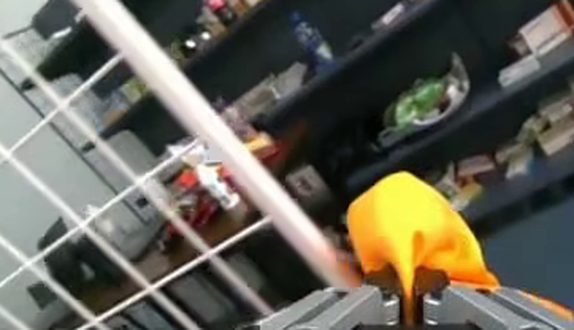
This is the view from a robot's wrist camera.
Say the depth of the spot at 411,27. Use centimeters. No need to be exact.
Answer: 178 cm, roughly.
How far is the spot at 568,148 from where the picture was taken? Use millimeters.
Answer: 1710 mm, roughly.
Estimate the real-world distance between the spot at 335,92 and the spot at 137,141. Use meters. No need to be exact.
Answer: I'd say 0.86 m.
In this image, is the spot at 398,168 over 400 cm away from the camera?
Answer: No.
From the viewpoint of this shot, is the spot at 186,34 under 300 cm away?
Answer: Yes.
